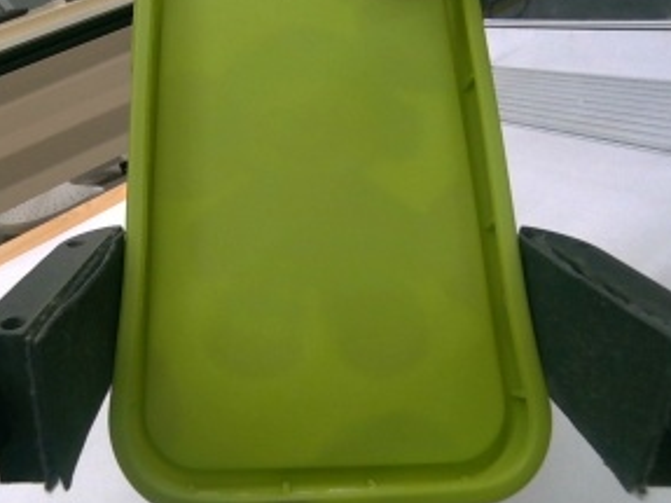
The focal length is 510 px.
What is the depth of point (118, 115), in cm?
145.1
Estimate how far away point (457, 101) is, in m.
0.102
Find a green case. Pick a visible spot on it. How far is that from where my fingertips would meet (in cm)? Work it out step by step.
Where the fingertips would meet: pixel (308, 260), depth ≈ 11.4 cm
Green case: pixel (328, 382), depth ≈ 9.2 cm
Forward = object depth - fingertip depth = 9.2 - 11.4 = -2.2 cm
Right of the fingertips ≈ 0.2 cm
Down from the fingertips ≈ 2.1 cm
Straight-line distance = √(forward² + right² + down²) = √((-2.2)² + 0.2² + 2.1²) = 3.0 cm
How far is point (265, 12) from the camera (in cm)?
10.7
